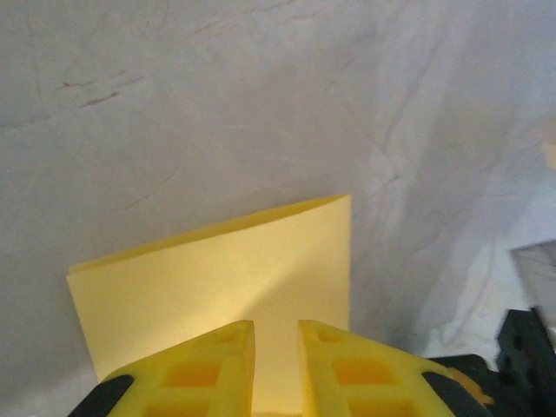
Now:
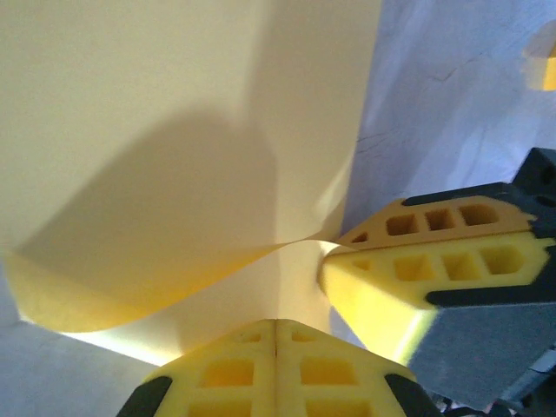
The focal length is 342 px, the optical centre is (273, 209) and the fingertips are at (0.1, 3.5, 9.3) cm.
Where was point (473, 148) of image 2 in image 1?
[481, 271]
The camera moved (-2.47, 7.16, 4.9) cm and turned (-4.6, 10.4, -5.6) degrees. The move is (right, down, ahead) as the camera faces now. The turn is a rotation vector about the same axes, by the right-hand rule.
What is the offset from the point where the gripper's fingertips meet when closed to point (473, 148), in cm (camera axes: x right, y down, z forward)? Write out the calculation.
Same point in image 1: (481, 271)
Lens distortion: small
Without the rotation = (481, 271) rotated by (4.6, -10.4, 5.6) degrees = (397, 254)
Shift in y = 254 - 148 = 106 px
Pixels from centre = 254 - 209 = 45 px
Depth = (focal length · move down - pixels from centre · move ahead) / shift = (342 · 7.16 - 45 · 4.9) / 106 = (2448.72 - 220.5) / 106 = 2228.22 / 106 = 21.0 cm
Right of the camera = (x - centre x) · depth / focal length = (473 - 273) · 21.0 / 342 = 12.3 cm
Down from the camera = (y - centre y) · depth / focal length = (148 - 209) · 21.0 / 342 = -3.7 cm
From the fingertips = (right, down, depth) - fingertips = (12.3, -3.7, 21.0) - (0.1, 3.5, 9.3) = (12.2, -7.2, 11.7) cm
Between the fingers? no
